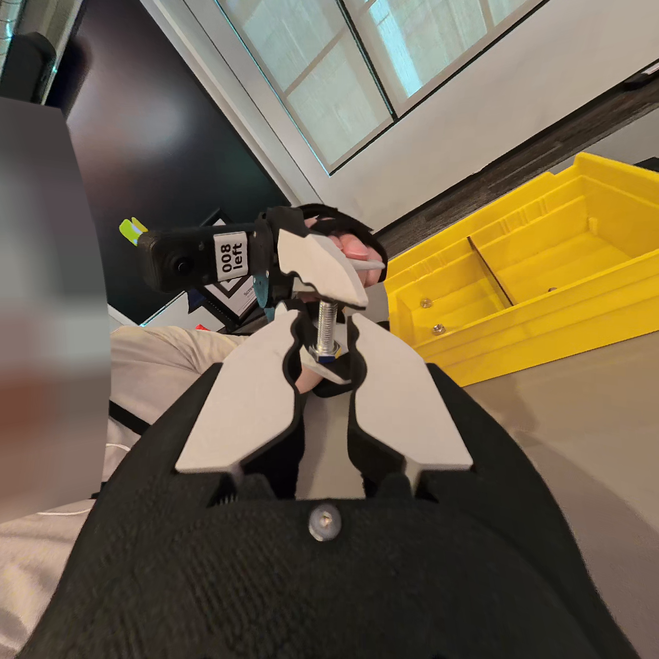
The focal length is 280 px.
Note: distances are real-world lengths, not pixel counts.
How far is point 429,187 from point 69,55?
2.424m

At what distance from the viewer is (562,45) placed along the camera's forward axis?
1.866 m

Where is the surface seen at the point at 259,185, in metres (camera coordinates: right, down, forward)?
(-0.332, -0.686, 1.315)

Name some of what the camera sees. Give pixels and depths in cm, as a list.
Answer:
- yellow divided bin (463, 360): 30.0 cm
- bolt (326, 321): 14.7 cm

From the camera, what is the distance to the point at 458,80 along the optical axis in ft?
6.741

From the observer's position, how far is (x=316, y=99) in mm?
2294

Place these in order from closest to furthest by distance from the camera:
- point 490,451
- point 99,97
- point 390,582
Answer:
point 390,582, point 490,451, point 99,97

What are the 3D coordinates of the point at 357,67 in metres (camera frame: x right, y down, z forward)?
(0.216, -2.023, 2.134)

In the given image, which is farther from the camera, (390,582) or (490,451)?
(490,451)

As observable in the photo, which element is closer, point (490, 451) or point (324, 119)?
point (490, 451)

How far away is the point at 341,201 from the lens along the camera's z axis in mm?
2711

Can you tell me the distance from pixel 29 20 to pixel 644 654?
150.51 inches

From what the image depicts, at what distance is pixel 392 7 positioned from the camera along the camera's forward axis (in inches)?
75.29

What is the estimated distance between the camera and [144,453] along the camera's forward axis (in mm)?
66

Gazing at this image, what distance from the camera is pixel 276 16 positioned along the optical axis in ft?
6.646

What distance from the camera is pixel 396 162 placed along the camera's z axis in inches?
96.17

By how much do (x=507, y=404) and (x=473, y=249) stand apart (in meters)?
0.232

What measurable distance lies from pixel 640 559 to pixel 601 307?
0.593ft
